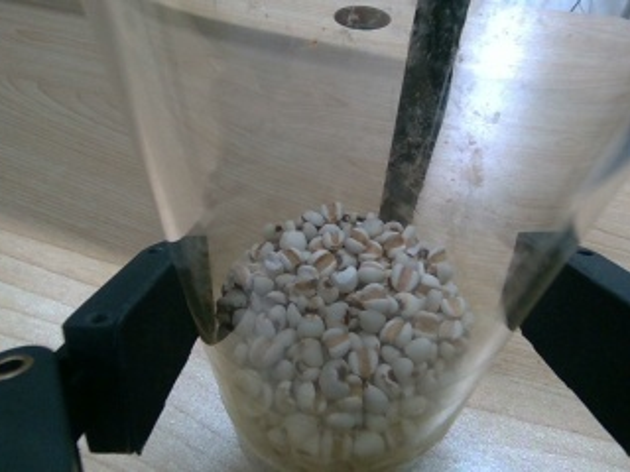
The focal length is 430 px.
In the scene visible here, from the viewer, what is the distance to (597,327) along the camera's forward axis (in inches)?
3.02

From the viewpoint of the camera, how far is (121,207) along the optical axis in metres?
0.196

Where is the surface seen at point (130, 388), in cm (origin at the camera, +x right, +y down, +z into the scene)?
(-2.9, 2.4, 6.8)

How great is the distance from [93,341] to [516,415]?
12.9cm

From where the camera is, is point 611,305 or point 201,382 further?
point 201,382

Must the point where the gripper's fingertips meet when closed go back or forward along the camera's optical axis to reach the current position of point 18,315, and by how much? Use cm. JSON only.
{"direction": "forward", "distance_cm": 4.6}

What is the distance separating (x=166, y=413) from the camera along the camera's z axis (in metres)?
0.135

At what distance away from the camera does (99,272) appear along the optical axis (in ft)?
0.564

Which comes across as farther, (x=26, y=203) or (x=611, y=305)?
(x=26, y=203)

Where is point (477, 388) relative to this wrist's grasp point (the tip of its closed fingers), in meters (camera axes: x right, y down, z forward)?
(0.043, 0.045, 0.030)

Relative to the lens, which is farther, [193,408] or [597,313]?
[193,408]

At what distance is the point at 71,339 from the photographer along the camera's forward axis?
6.5 cm

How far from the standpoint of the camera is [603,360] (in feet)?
0.248

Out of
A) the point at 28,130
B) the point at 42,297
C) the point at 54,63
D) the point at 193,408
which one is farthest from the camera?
the point at 54,63

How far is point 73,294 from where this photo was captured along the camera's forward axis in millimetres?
165

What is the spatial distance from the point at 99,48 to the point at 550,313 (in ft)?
1.064

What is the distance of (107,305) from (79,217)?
0.466 feet

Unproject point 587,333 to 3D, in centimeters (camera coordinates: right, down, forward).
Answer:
(5.1, 1.8, 7.9)

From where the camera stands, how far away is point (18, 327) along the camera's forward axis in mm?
155

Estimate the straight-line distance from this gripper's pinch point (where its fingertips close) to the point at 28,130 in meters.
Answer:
0.216

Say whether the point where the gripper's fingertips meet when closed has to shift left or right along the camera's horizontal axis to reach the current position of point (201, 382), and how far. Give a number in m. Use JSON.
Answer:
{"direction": "left", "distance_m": 0.049}

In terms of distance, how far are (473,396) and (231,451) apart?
0.079 metres

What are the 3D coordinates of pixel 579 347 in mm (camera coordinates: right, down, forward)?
(51, 21, 81)

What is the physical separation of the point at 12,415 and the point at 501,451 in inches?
5.08

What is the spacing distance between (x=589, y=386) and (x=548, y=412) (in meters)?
0.069

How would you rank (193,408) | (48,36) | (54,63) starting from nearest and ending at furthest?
(193,408) < (54,63) < (48,36)

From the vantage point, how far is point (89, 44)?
0.994ft
